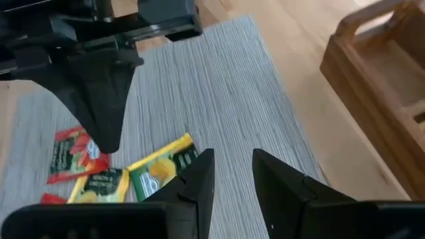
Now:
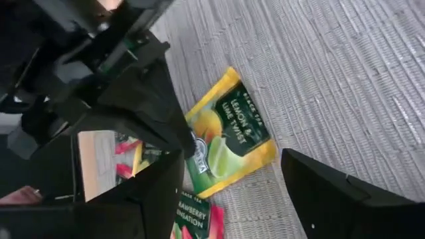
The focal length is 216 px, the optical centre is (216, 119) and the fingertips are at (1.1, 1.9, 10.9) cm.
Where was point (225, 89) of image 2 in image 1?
[181, 146]
